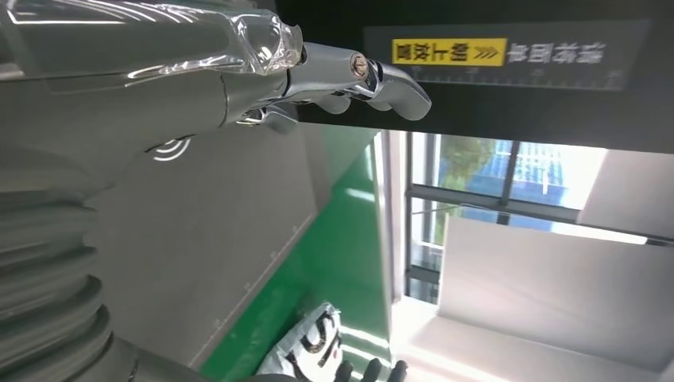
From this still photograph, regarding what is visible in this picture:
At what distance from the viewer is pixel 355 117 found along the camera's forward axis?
0.378 meters
